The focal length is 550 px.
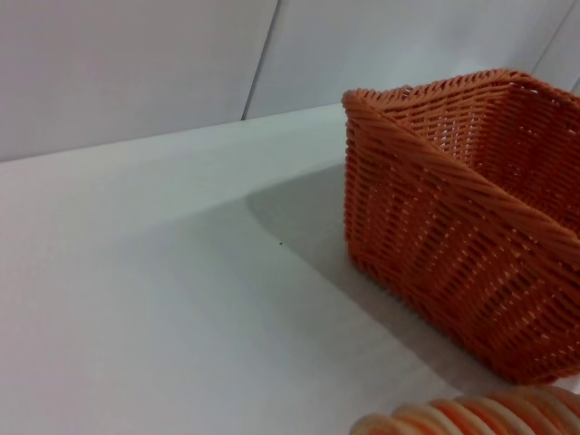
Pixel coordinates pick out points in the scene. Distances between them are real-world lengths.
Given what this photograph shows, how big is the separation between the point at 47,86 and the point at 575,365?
310mm

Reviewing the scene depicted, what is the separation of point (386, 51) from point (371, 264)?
0.292 m

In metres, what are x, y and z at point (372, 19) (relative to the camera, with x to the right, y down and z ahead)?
(0.079, -0.179, 0.497)

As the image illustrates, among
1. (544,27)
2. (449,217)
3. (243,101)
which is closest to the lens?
(449,217)

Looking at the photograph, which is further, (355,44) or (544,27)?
(544,27)

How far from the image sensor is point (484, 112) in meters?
0.470

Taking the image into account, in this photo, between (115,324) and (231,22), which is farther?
(231,22)

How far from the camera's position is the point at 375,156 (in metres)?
0.293

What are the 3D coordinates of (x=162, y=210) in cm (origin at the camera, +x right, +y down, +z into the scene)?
(-7.4, -0.6, 33.6)

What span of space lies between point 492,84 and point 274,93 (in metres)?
0.179

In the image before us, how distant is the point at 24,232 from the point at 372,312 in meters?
0.195

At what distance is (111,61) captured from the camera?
0.326 meters

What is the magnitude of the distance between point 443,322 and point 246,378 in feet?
0.418

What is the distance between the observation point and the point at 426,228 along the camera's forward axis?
0.960 ft

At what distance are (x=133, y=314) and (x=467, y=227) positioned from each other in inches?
6.64

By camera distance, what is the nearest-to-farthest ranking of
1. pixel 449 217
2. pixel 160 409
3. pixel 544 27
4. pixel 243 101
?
pixel 160 409 → pixel 449 217 → pixel 243 101 → pixel 544 27

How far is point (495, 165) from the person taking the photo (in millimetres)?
503

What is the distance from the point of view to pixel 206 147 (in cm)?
40.9

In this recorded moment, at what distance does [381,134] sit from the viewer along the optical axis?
279 mm

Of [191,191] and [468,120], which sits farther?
[468,120]

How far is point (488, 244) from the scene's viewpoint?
0.886ft

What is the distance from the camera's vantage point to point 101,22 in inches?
12.03

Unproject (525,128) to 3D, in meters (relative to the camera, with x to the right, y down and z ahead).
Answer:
(0.210, -0.080, 0.485)
